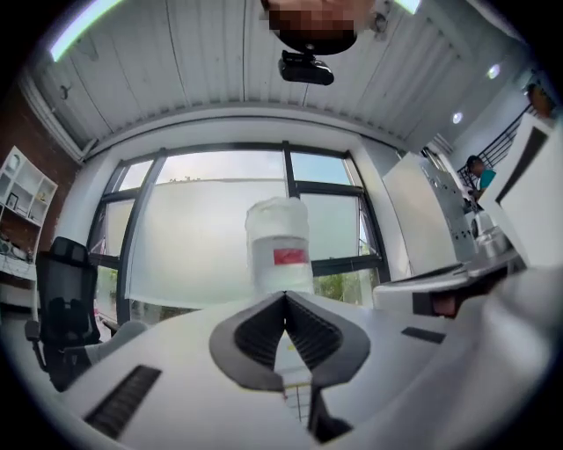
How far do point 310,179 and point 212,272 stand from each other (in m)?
1.35

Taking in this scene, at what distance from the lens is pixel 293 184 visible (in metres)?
1.29

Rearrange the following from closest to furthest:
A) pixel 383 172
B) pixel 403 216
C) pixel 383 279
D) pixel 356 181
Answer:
pixel 403 216
pixel 383 279
pixel 383 172
pixel 356 181

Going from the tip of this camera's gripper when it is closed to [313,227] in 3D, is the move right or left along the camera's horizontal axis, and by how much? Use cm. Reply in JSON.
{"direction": "right", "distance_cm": 30.1}

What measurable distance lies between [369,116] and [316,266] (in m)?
2.13

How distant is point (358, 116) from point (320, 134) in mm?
704

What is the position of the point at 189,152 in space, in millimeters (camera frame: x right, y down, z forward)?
(-1181, -945, 1378)

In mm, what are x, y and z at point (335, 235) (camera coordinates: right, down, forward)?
(542, 104, 1268)

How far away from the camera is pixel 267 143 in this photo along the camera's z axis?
59.48 inches

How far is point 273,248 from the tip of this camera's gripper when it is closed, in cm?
34.9

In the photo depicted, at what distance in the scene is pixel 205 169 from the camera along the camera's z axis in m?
1.33

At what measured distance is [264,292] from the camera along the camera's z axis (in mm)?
420

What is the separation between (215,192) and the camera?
1.24m

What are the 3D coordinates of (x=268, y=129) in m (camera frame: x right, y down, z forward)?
(-0.147, -1.118, 1.338)

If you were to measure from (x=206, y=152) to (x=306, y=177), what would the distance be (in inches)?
50.55

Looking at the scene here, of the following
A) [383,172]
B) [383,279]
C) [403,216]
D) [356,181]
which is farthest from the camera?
[356,181]

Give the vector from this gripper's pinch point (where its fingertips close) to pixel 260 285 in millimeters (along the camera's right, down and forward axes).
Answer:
(-79, 152, 321)

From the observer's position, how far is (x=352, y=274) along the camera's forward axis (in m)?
1.27

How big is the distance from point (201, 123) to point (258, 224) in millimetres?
1559

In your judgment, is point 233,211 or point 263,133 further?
point 263,133

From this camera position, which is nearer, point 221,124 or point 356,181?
point 221,124

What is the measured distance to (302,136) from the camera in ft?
4.75

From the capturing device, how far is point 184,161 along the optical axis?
1.34 m

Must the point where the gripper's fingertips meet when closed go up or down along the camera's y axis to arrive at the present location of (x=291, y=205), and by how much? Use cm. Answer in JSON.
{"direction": "up", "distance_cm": 13.6}

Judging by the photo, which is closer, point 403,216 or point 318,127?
point 403,216

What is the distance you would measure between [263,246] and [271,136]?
150.8 centimetres

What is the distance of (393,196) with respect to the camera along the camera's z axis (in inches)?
40.01
